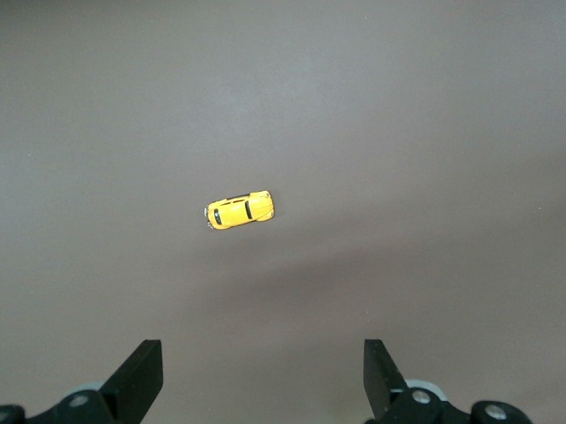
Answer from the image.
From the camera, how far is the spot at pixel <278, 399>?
Estimated at 62.4 centimeters.
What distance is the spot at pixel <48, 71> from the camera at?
About 52.5 centimeters from the camera.
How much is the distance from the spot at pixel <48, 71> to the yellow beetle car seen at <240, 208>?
Close to 36.4 centimeters.
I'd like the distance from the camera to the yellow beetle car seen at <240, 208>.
I'd say 53.5 centimeters.
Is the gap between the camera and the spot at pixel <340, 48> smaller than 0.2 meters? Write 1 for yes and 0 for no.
0
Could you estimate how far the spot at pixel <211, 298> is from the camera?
59.1 centimeters, roughly.
